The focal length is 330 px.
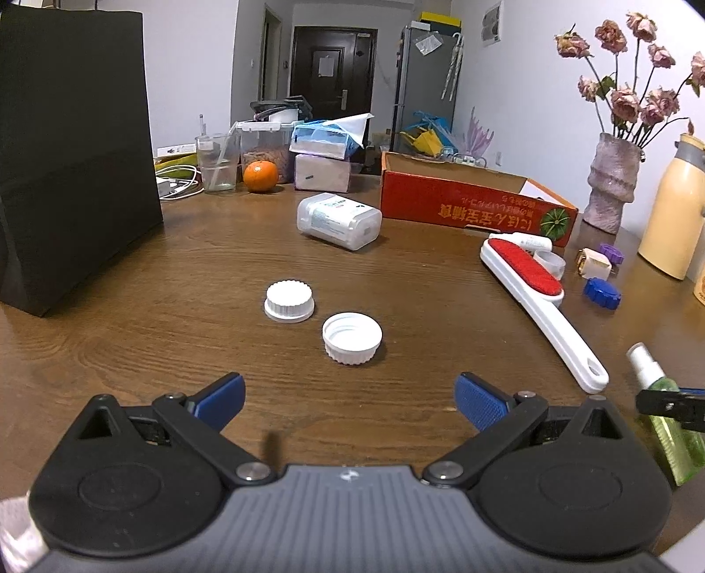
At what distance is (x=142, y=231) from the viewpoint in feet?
1.241

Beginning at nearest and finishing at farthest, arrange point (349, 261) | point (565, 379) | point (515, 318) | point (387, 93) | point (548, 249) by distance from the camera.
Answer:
point (565, 379) → point (515, 318) → point (349, 261) → point (548, 249) → point (387, 93)

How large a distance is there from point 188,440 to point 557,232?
0.551 meters

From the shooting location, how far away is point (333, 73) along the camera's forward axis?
12.782ft

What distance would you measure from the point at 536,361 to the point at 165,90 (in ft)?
10.391

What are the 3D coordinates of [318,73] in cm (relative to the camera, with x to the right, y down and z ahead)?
(-46.7, -310.7, 389.5)

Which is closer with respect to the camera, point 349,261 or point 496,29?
point 349,261

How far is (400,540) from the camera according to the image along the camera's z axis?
0.041 metres

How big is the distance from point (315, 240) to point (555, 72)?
5.115ft

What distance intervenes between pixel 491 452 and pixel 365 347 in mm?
151

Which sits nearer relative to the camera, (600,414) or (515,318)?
(600,414)

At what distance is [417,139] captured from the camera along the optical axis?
8.490 feet

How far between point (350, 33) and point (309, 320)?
16.179ft

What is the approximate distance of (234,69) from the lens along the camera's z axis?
2.159 metres

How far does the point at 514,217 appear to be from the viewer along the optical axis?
0.448m

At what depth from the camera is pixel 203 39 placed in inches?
75.59

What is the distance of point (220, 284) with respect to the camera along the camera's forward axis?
0.962 ft

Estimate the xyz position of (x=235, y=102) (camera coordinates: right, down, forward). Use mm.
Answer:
(-1007, -1662, 2390)

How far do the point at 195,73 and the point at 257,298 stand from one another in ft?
9.388

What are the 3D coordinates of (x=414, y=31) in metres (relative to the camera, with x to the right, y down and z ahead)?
(0.583, -2.406, 2.280)

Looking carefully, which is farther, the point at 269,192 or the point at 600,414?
the point at 269,192

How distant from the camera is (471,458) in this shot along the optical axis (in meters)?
0.063

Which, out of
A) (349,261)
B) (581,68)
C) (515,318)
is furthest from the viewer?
(581,68)
